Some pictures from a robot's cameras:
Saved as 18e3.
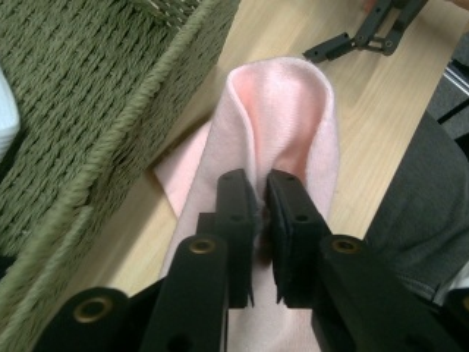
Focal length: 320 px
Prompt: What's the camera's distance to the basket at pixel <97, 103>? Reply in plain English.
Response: Measured from the camera, the basket at pixel <97, 103> is 9.1 inches away.

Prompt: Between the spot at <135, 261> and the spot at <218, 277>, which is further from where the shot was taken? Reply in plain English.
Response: Of the spot at <218, 277> and the spot at <135, 261>, the one farther from the camera is the spot at <135, 261>.

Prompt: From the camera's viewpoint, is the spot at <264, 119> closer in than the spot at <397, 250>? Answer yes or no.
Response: Yes

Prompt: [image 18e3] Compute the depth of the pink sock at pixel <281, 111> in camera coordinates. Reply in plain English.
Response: The distance between the lens and the pink sock at pixel <281, 111> is 5.0 inches.

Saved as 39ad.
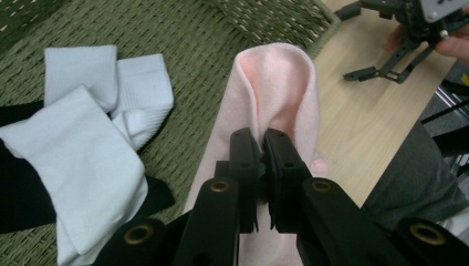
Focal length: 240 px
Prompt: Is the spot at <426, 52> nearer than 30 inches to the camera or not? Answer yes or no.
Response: Yes

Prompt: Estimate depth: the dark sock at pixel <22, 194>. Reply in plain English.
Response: Looking through the camera, the dark sock at pixel <22, 194> is about 8.8 inches away.

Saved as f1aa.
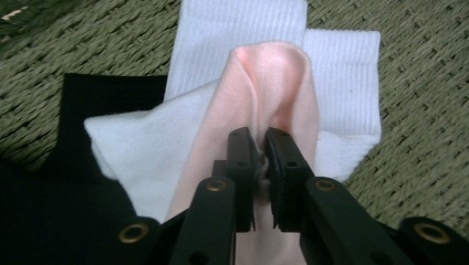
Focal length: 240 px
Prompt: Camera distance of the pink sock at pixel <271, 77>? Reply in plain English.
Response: From where the picture was taken, the pink sock at pixel <271, 77> is about 3.8 inches away.

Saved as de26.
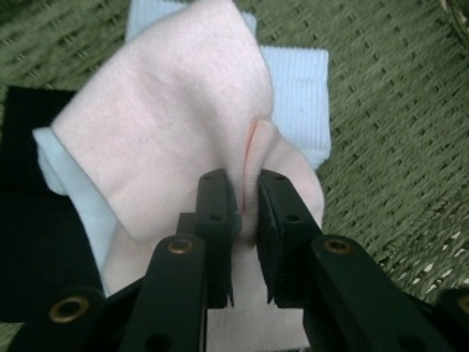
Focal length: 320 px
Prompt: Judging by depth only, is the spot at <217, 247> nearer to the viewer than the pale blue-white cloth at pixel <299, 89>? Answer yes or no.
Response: Yes

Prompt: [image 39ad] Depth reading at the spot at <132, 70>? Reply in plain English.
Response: Judging by eye, the spot at <132, 70> is 10.3 inches from the camera.

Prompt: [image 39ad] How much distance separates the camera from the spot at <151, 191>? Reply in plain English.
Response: Measured from the camera, the spot at <151, 191> is 9.9 inches away.

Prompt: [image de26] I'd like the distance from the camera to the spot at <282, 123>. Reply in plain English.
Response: Judging by eye, the spot at <282, 123> is 7.4 inches from the camera.

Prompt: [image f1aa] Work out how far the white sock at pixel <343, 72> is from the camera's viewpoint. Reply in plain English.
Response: Relative to the camera, the white sock at pixel <343, 72> sits at a depth of 5.5 inches.

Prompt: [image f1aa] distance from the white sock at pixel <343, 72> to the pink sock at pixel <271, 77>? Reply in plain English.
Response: Between the white sock at pixel <343, 72> and the pink sock at pixel <271, 77>, the distance is 2.7 inches.

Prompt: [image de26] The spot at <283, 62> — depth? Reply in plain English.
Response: The camera's distance to the spot at <283, 62> comes out to 7.3 inches.

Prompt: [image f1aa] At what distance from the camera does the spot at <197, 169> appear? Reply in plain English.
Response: The camera sees the spot at <197, 169> at a depth of 3.6 inches.

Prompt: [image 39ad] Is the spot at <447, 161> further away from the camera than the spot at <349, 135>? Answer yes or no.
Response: Yes

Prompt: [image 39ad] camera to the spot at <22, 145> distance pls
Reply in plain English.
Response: The estimated depth of the spot at <22, 145> from the camera is 8.6 inches.

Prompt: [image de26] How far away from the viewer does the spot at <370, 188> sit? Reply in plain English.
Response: The range from the camera to the spot at <370, 188> is 8.2 inches.

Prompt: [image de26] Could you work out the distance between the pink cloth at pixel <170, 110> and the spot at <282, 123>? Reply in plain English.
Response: The vector from the pink cloth at pixel <170, 110> to the spot at <282, 123> has a length of 3.4 inches.

